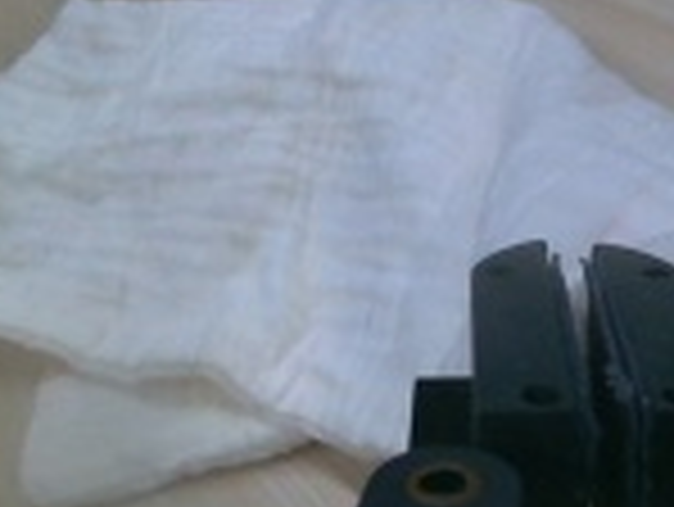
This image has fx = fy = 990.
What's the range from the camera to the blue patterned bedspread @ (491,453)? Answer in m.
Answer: not visible
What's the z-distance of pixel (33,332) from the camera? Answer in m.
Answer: ~0.250 m
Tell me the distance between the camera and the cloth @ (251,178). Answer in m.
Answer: ~0.211 m
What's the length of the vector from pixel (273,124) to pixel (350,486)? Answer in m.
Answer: ~0.077 m
